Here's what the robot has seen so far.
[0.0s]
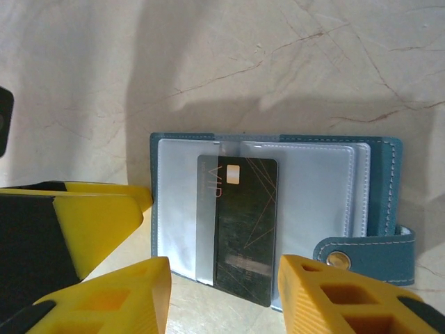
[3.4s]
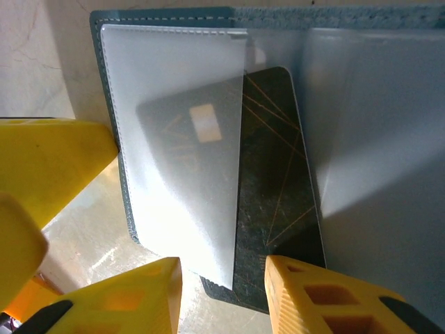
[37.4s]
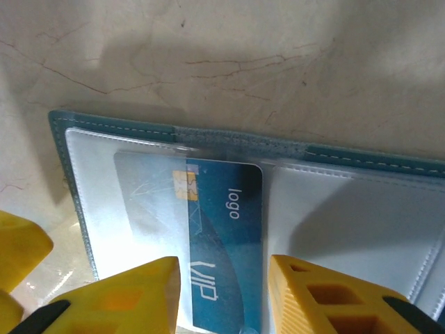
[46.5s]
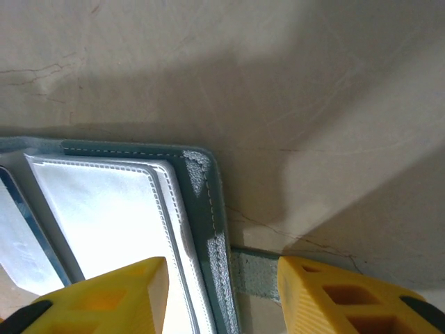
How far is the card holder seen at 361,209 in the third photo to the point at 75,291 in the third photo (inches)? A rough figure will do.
3

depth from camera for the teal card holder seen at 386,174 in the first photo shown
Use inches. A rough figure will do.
5

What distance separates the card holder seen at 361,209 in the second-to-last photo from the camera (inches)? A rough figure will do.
3

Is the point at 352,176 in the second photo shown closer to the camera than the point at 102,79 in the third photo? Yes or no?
yes

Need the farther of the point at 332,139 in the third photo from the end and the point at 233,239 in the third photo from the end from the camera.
point at 233,239 in the third photo from the end

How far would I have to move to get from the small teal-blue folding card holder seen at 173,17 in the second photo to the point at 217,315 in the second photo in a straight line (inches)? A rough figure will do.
5

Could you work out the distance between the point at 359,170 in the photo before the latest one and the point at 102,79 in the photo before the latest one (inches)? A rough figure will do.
4

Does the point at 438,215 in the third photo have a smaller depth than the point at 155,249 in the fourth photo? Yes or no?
yes

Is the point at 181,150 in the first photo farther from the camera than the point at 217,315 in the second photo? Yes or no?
yes

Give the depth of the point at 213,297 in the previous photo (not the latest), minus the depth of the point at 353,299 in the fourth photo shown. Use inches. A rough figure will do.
2

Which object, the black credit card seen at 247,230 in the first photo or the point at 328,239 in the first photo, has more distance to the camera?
black credit card seen at 247,230 in the first photo

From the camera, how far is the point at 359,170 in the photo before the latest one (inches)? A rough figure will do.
3

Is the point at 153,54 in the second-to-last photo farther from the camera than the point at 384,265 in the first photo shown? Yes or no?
no

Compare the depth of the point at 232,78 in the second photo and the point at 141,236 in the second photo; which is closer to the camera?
point at 232,78 in the second photo

